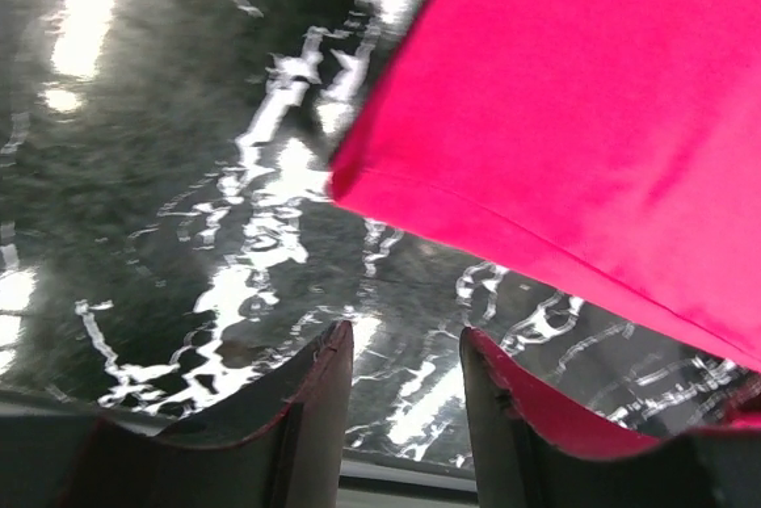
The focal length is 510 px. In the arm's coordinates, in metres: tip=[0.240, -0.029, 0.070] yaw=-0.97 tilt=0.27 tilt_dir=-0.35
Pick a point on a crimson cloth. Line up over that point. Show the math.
Crimson cloth: pixel (600, 122)
Where the gripper would land: (374, 217)
Error right in the picture ≈ 0.084 m
Error up in the picture ≈ 0.034 m
Picture right, in the arm's axes = (cos(yaw), sin(yaw)) = (cos(-0.97), sin(-0.97)) = (0.565, -0.825)
Picture up, in the arm's axes = (-sin(yaw), cos(yaw)) = (0.825, 0.565)
Move = error right × picture right + error up × picture up = 0.084 × (0.565, -0.825) + 0.034 × (0.825, 0.565) = (0.076, -0.050) m
Target = tip + move = (0.240, -0.029) + (0.076, -0.050) = (0.316, -0.079) m
Distance to move = √(0.076² + (-0.050)²) = 0.091 m
Lined up before the move (within 0.02 m)? 0.091 ≥ 0.02, so no
